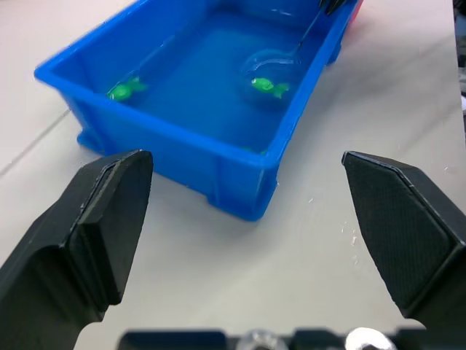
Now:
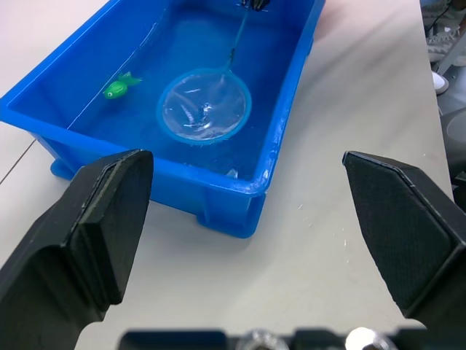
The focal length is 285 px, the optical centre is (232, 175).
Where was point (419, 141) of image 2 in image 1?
[441, 150]
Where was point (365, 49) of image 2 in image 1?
[393, 59]
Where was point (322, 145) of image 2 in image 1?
[340, 144]
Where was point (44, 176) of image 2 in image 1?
[71, 144]
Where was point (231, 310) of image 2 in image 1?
[230, 289]
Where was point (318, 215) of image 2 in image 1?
[329, 209]
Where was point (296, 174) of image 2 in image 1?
[311, 169]
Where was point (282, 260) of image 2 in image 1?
[287, 248]
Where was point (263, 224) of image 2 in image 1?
[272, 212]
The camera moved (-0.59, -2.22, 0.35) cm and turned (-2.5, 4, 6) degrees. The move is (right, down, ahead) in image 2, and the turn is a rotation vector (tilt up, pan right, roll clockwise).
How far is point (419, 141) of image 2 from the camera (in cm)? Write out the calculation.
In image 1: (441, 150)
Lens distortion: too large to triangulate
Depth: about 26.9 cm
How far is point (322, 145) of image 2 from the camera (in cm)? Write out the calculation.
In image 1: (340, 144)
Lens distortion: small
Without the rotation = (340, 144) rotated by (2.5, -4, -6) degrees = (314, 122)
Shift in y = 122 - 145 = -23 px
Pixels from centre = 122 - 175 = -53 px
Depth = (focal length * move down - pixels from centre * move ahead) / shift = (285 * (-2.22) - (-53) * 0.35) / (-23) = (-632.7 - (-18.55)) / (-23) = -614.15 / (-23) = 26.7 cm
